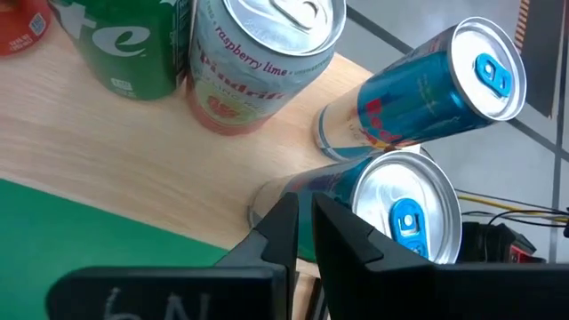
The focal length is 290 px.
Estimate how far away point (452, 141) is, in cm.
175.0
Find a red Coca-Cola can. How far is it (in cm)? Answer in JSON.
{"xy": [24, 13], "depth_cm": 15.6}
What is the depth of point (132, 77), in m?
0.158
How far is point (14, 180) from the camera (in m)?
0.171
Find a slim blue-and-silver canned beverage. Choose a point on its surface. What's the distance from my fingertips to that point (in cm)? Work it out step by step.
Where the fingertips would meet: pixel (311, 207), depth: about 10.9 cm
Slim blue-and-silver canned beverage: pixel (449, 90), depth: about 13.0 cm
Ahead = object depth - fingertip depth = 13.0 - 10.9 = 2.1 cm
Right of the fingertips: about 6.5 cm
Down from the fingertips: about -4.9 cm
Distance = sqrt(ahead^2 + right^2 + down^2) = sqrt(2.1^2 + 6.5^2 + (-4.9)^2) = 8.4 cm
